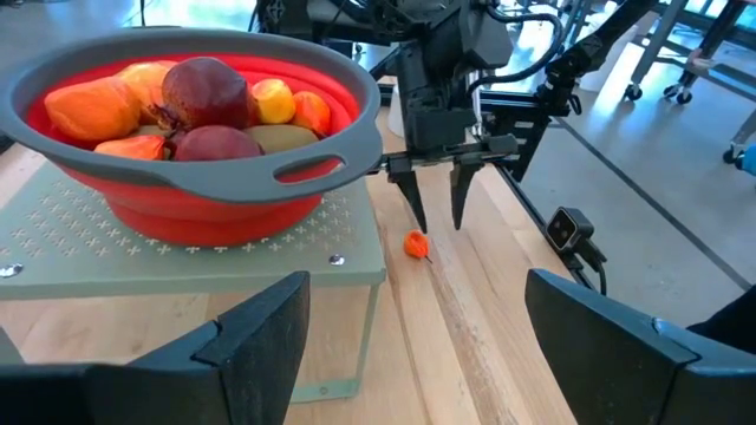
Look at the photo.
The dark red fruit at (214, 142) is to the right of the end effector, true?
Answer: nope
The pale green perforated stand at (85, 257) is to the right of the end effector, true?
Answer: nope
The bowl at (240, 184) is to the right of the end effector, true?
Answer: nope
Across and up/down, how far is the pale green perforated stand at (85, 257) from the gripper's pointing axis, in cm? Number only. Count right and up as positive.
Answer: (-17.6, -3.9)
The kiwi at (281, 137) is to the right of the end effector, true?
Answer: nope
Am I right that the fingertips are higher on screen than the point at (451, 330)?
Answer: yep
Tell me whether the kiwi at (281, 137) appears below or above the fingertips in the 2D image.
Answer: above
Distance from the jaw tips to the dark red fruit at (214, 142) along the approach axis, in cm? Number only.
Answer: 9.2
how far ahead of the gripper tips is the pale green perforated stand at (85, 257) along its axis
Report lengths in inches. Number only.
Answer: 3.7
